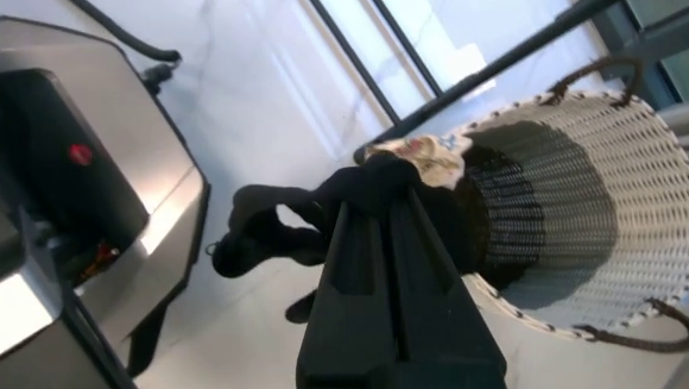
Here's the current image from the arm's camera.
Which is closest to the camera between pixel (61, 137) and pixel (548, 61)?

Pixel (61, 137)

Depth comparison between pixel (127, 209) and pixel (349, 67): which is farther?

Pixel (349, 67)

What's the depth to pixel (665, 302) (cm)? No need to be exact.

54 cm

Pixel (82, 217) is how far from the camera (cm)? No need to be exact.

56 cm

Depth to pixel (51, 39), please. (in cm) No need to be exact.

51 cm

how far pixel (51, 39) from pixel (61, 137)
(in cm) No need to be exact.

13 cm

